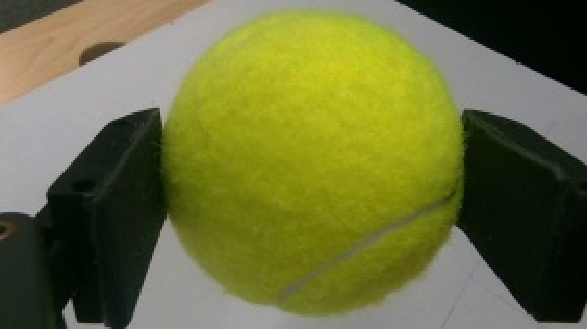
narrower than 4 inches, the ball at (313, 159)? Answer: yes
